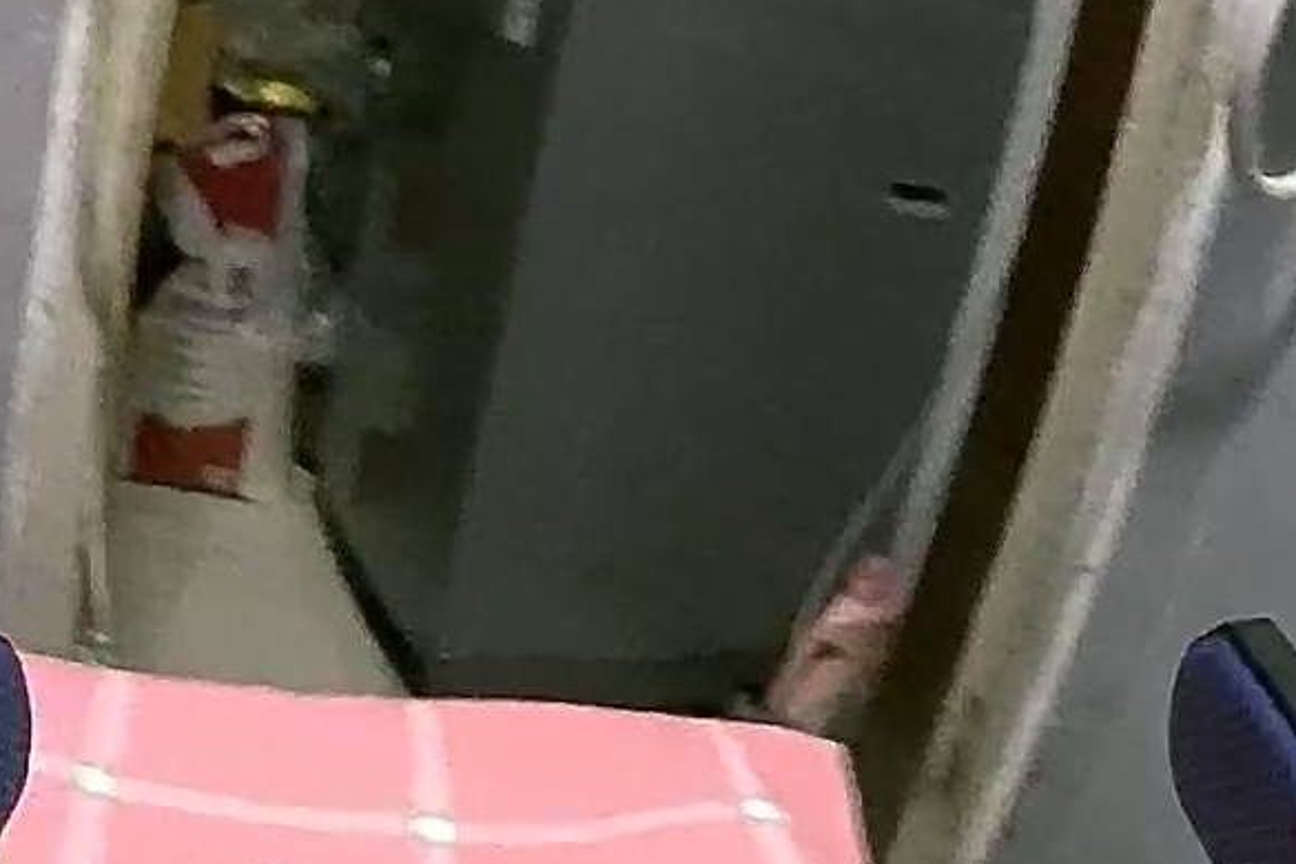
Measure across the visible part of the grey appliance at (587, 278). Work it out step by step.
Real span ≈ 66.4 cm
Endpoints: (358, 246), (950, 330)
Span in the image = sqrt((950 - 358)^2 + (330 - 246)^2) = 598 px
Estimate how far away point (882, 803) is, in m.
1.089
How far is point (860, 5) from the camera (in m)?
1.224
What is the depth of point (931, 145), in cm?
129.2
